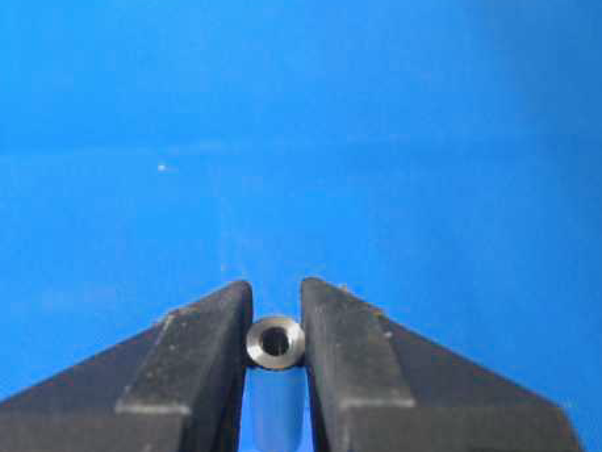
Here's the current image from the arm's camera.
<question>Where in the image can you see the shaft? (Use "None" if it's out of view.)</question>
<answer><275, 343></answer>
